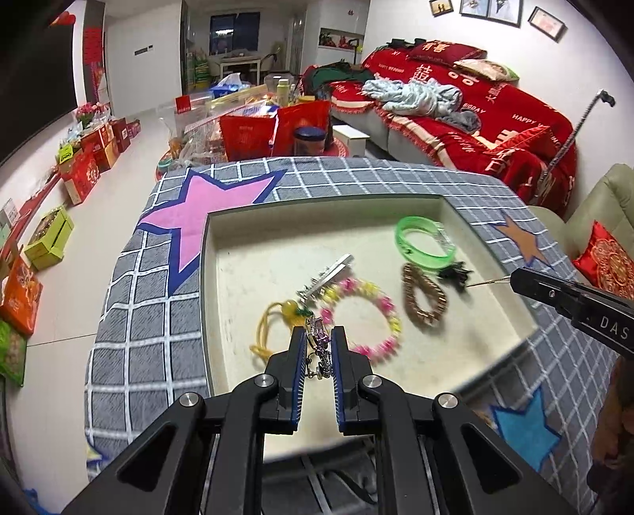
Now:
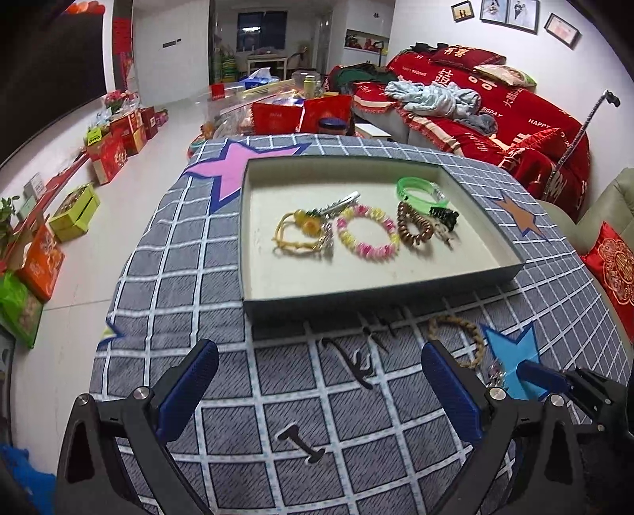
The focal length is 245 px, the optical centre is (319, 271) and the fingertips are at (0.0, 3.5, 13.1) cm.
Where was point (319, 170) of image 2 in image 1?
[299, 218]
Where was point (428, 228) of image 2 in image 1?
[441, 299]
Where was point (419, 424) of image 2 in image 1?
out of view
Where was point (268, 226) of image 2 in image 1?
[241, 311]
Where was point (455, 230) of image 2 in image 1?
[467, 289]
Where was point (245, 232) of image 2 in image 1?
[212, 327]
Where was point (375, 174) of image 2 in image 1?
[368, 216]
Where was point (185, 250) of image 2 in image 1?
[147, 352]
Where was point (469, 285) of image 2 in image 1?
[486, 372]
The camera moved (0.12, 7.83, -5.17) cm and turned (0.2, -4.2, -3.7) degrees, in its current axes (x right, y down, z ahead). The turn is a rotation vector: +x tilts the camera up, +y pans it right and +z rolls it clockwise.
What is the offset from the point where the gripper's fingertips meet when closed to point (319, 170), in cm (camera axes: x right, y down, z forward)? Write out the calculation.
In image 1: (299, 218)
Lens distortion: too large to triangulate
Estimated depth ≈ 30.2 cm
Right of the camera ≈ 0.0 cm
Down from the camera ≈ -13.2 cm
From the fingertips = (right, down, depth) − fingertips = (0.0, -13.2, 30.2) − (0.0, 3.5, 13.1) = (0.0, -16.7, 17.1) cm
Between the fingers? no
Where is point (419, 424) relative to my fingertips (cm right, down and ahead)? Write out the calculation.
In image 1: out of view, so can't triangulate
Estimated depth ≈ 13.5 cm
Right of the camera ≈ 6.9 cm
Down from the camera ≈ 10.6 cm
From the fingertips = (right, down, depth) − fingertips = (6.9, 10.6, 13.5) − (0.0, 3.5, 13.1) = (6.9, 7.1, 0.4) cm
Between the fingers? no
